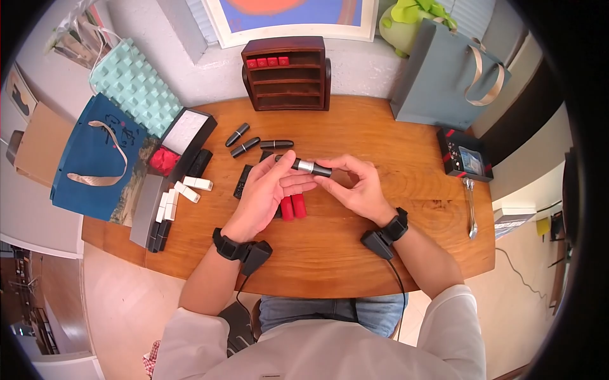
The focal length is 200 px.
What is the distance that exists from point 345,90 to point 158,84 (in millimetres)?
497

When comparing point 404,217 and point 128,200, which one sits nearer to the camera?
point 404,217

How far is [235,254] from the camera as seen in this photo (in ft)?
1.019

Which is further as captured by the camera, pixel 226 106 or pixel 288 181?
pixel 226 106

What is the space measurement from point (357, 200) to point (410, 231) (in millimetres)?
117

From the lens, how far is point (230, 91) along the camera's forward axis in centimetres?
48.8

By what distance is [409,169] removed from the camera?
1.248 ft

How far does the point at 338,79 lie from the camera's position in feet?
1.384

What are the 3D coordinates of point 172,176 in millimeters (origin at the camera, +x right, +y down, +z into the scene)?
(-262, -51, 415)

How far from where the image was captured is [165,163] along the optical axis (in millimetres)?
427

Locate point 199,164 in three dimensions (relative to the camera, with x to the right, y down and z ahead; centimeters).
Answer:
(-19.4, -7.7, 43.1)

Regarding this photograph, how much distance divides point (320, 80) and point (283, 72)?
78 mm

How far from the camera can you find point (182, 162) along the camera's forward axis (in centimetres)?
42.3

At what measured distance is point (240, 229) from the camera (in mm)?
303

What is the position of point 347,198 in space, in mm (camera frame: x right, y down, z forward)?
(104, 2, 298)

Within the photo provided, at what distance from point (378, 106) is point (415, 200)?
266 mm

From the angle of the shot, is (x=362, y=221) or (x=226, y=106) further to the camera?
(x=226, y=106)

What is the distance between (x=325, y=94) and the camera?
390 mm

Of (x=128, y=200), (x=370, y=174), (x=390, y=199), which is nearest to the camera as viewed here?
(x=370, y=174)

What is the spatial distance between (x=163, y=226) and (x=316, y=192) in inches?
14.47

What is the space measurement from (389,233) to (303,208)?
173 millimetres

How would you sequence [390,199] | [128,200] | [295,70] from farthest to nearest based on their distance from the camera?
1. [128,200]
2. [390,199]
3. [295,70]

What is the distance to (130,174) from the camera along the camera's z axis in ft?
1.297
